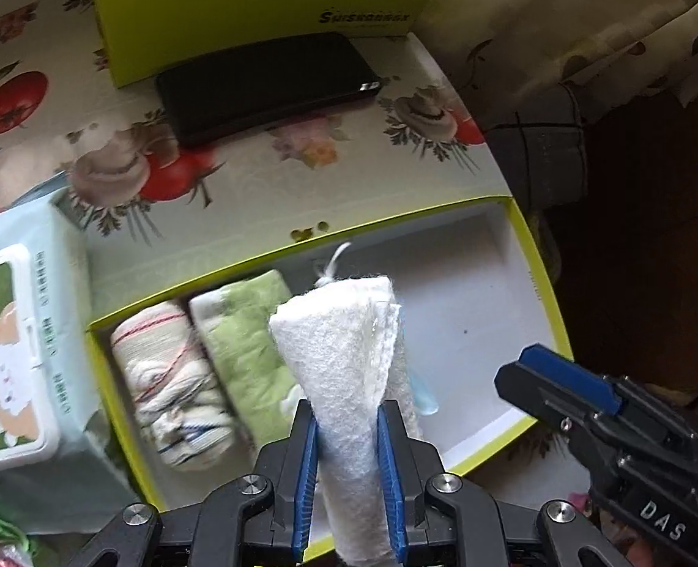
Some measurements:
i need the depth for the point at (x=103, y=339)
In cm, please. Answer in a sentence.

The distance between the lens and the point at (x=103, y=339) is 15.9 centimeters.

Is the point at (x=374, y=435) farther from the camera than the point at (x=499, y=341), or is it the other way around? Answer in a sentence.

Depth comparison of the point at (x=374, y=435) and the point at (x=499, y=341): the farther is the point at (x=499, y=341).

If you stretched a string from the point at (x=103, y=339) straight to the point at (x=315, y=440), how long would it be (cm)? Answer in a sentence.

In the real scene, the point at (x=103, y=339) and the point at (x=315, y=440) are separated by 12.9 centimeters, point to point.

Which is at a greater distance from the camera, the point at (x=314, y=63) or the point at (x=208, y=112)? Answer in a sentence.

Between the point at (x=314, y=63) and the point at (x=208, y=112), the greater distance from the camera belongs to the point at (x=314, y=63).

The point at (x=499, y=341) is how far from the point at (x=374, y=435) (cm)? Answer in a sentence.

The distance from the point at (x=374, y=435) to the point at (x=499, y=341) is 18.1 centimeters.

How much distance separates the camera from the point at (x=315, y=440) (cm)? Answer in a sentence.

The depth of the point at (x=315, y=440) is 10.2 centimeters.

